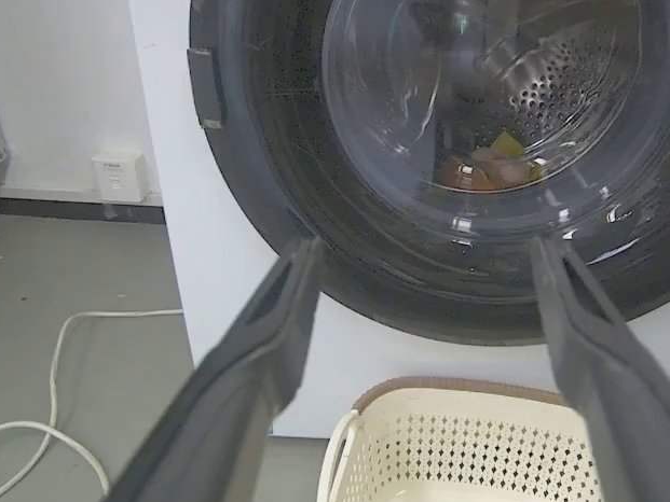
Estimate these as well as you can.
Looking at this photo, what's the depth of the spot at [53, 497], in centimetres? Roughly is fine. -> 69 centimetres
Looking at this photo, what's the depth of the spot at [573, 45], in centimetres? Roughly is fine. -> 42 centimetres
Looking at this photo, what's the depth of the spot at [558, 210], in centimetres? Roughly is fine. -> 48 centimetres
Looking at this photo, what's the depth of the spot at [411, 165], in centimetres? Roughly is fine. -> 51 centimetres
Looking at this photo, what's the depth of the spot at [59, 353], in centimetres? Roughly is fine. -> 91 centimetres
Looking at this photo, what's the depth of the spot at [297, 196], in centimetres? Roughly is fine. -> 48 centimetres
